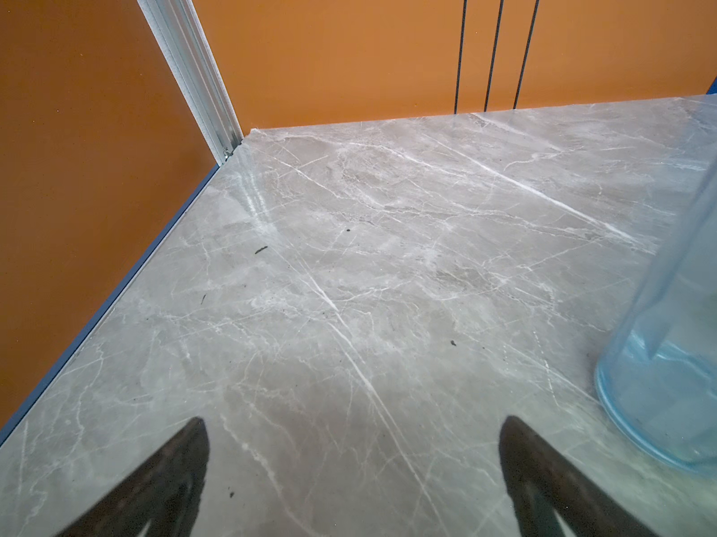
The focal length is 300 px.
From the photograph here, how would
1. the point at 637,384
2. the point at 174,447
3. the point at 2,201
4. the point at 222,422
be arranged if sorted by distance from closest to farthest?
the point at 174,447, the point at 637,384, the point at 222,422, the point at 2,201

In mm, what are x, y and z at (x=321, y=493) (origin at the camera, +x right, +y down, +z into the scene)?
(-18, 101, 146)

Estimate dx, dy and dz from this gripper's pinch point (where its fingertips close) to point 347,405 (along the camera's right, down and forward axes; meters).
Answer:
(-0.004, 0.023, 0.076)

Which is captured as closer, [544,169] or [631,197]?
[631,197]

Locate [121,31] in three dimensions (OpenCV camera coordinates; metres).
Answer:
(-0.251, -0.235, 0.312)

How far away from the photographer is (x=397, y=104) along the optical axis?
16.09 inches

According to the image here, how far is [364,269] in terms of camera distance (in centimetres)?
23.4

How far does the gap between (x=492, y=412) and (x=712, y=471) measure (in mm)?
85

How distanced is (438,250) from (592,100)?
32.0 cm

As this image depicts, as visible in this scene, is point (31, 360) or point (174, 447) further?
point (31, 360)

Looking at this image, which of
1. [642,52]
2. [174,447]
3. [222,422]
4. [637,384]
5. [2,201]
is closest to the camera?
[174,447]

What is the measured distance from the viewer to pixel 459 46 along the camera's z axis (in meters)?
0.354

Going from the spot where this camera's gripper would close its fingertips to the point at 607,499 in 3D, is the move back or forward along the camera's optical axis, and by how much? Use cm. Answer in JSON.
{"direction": "back", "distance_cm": 3.1}

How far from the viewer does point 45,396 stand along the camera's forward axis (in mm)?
201

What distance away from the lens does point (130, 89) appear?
322mm

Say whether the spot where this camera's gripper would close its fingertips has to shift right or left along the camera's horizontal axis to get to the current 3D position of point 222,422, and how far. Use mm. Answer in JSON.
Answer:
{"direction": "left", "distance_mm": 76}

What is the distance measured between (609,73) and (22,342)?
620 millimetres

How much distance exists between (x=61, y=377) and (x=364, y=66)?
0.418m

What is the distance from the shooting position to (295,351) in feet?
0.645

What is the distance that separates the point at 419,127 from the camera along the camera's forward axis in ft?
1.215

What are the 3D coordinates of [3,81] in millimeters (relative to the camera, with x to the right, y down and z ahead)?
(-266, -131, 219)

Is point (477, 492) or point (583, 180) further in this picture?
point (583, 180)

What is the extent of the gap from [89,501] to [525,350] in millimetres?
248

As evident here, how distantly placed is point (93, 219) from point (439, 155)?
347 mm

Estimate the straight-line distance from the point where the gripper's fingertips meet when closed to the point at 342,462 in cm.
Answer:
7.2

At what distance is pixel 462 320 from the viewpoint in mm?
195

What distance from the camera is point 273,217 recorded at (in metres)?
0.293
